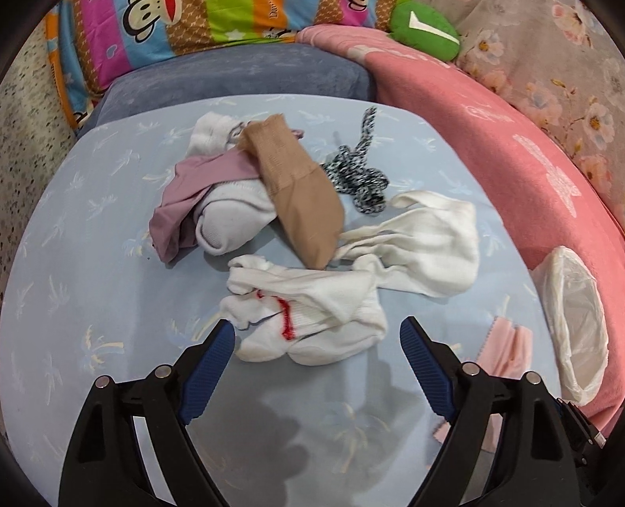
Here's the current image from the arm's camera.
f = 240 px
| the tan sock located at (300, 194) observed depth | 15.5cm. |
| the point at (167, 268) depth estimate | 15.9cm. |
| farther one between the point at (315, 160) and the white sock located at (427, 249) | The point at (315, 160). |
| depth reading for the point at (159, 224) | 13.7cm. |
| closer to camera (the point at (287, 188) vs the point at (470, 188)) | The point at (287, 188). |
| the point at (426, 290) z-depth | 16.8cm. |
